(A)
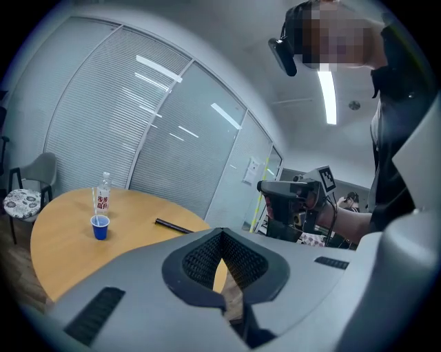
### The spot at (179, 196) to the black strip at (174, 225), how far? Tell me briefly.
The distance is about 705 millimetres.

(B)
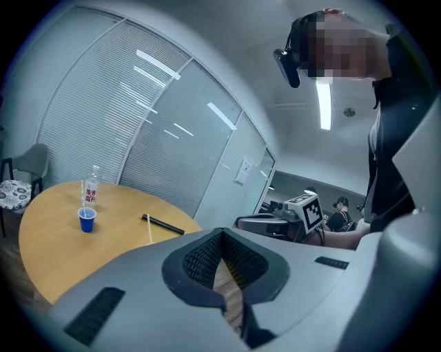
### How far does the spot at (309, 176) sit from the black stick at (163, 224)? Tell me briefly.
Looks like 3186 millimetres.

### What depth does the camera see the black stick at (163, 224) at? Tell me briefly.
I'd estimate 526 millimetres.

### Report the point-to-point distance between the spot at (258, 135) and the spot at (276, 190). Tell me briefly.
Looks like 3268 millimetres.

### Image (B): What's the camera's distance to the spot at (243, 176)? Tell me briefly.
Depth: 2020 millimetres.

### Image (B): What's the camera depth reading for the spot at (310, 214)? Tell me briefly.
Its depth is about 169 millimetres.

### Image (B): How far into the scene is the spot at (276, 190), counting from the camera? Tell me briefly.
4356 millimetres, roughly.

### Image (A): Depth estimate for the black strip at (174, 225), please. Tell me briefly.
Around 540 millimetres.

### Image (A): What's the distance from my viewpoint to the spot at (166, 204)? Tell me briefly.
The depth is 843 millimetres.

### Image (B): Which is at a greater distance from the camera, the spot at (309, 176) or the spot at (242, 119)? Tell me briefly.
The spot at (309, 176) is deeper.

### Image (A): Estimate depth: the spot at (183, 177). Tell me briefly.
Around 1188 millimetres.

